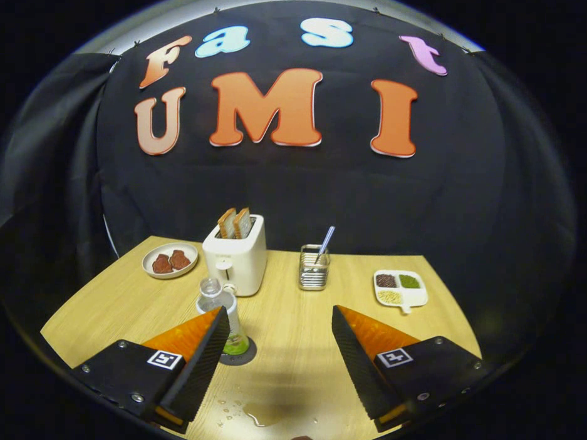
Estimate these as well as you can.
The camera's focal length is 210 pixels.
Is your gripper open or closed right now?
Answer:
It's open
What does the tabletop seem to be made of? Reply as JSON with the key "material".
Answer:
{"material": "wood"}
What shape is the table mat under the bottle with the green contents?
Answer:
The mat under the bottle is round.
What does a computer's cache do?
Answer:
A cache keeps frequently used data close at hand so the computer can get to it faster.
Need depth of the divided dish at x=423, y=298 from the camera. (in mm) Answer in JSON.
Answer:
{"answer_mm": 397}
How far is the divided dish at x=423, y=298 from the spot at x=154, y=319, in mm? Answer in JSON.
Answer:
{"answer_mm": 636}
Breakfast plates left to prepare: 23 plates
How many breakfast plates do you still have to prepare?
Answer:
23 plates
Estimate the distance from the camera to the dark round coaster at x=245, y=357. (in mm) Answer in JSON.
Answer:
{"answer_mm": 271}
